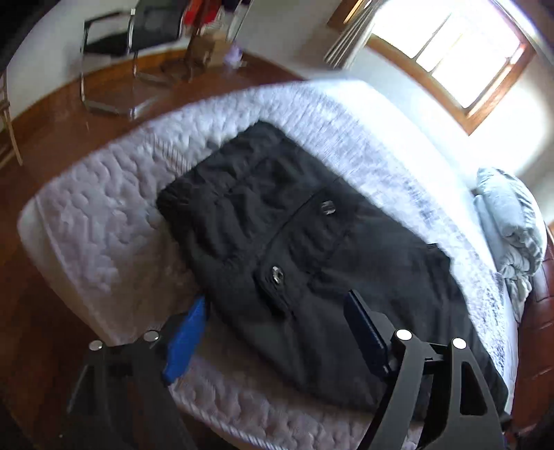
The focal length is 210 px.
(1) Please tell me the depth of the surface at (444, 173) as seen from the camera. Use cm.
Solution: 90.9 centimeters, roughly.
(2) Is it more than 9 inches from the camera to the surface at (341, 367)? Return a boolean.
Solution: False
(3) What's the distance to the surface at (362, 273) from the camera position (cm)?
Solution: It's 17.8 centimeters away.
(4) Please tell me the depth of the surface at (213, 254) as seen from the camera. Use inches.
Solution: 4.8 inches, roughly.
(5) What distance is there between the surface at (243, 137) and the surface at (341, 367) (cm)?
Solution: approx 21.2 centimeters
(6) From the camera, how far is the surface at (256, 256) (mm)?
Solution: About 137 millimeters from the camera.
